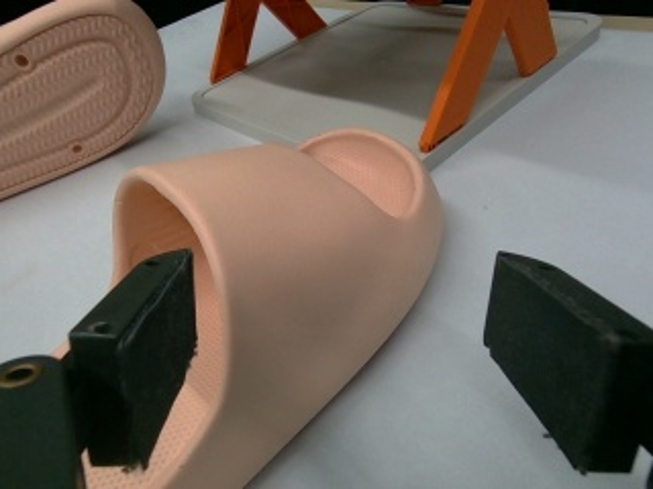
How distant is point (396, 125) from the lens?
289 millimetres

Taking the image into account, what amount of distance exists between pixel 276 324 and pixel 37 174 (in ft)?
0.96

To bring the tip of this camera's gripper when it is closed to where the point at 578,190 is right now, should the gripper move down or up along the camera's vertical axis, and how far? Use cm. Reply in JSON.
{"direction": "up", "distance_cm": 3.4}

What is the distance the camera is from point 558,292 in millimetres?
81

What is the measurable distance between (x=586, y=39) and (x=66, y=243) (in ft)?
1.30

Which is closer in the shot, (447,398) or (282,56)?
(447,398)

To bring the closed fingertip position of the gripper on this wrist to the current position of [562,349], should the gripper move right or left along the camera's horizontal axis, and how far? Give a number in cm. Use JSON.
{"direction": "right", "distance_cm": 3.9}

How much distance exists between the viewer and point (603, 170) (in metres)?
0.24

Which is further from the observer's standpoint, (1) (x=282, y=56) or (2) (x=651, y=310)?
(1) (x=282, y=56)

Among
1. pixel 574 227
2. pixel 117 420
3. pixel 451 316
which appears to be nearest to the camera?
pixel 117 420

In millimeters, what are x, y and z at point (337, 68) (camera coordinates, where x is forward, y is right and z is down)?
(378, 9, -150)

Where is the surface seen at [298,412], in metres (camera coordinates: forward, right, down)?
(0.147, -0.009, 0.056)

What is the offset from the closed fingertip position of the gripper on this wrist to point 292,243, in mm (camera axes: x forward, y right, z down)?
(33, -13, -7)

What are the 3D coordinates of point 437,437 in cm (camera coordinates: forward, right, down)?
(15.2, 3.7, 6.5)

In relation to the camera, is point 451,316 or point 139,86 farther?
point 139,86

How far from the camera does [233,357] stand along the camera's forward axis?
127 millimetres

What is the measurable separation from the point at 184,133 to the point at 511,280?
32.3 centimetres

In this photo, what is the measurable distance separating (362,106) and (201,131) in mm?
133

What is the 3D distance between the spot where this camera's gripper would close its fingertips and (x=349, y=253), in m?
0.05

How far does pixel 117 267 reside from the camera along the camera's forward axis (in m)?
0.17

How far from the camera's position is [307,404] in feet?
0.49

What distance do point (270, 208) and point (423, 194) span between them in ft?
0.25

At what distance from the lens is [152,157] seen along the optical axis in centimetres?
33.7

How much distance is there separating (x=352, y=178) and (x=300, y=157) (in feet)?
0.17

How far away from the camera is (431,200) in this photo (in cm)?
19.9

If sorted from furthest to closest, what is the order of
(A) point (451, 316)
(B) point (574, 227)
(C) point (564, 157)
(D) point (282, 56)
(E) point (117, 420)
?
(D) point (282, 56)
(C) point (564, 157)
(B) point (574, 227)
(A) point (451, 316)
(E) point (117, 420)

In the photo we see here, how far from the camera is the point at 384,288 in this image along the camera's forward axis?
16.8 centimetres
